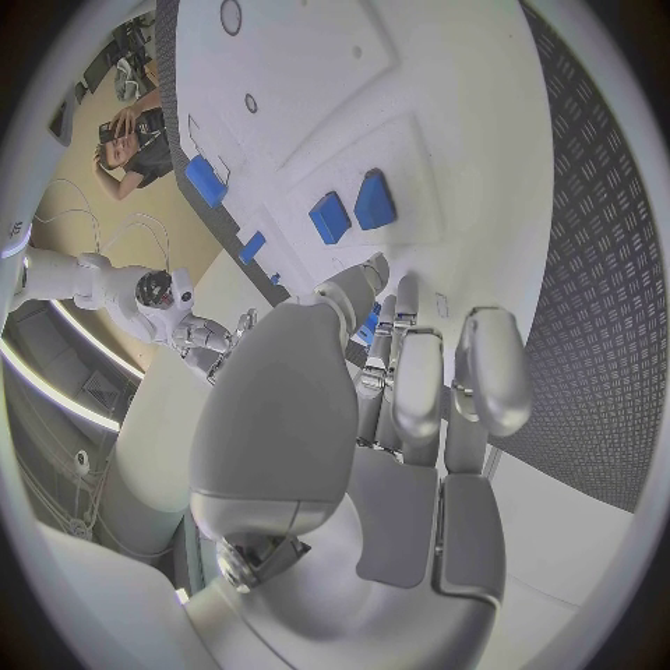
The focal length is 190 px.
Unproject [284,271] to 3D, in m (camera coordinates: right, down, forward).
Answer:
(-0.078, -0.075, 0.259)

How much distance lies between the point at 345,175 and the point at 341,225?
0.026 meters

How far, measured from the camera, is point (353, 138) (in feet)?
0.236

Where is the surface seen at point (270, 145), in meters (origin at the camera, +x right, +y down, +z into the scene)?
(-0.048, -0.107, 0.102)

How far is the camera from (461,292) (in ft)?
0.334

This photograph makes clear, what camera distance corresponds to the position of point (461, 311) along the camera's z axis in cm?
11.2

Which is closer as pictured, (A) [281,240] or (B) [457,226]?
(B) [457,226]

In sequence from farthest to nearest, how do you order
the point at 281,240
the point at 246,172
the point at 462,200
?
1. the point at 281,240
2. the point at 246,172
3. the point at 462,200

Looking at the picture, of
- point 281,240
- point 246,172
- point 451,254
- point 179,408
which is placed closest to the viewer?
point 451,254

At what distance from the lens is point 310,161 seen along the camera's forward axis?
3.83 inches

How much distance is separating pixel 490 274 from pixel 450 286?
0.028m

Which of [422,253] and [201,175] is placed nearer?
[422,253]

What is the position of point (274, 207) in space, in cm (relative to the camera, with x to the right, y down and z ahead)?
(-6.2, -10.0, 16.1)

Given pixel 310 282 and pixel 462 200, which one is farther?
pixel 310 282

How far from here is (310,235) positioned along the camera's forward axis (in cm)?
16.1

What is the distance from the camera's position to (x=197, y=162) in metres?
0.141

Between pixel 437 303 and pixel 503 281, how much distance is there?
0.161 feet

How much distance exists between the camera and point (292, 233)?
0.583 ft

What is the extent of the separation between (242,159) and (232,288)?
1.254m

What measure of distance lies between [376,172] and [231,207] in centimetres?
22.7

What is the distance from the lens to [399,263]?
0.120 meters

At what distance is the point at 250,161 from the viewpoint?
0.408 ft

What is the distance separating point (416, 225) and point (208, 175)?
0.724 feet
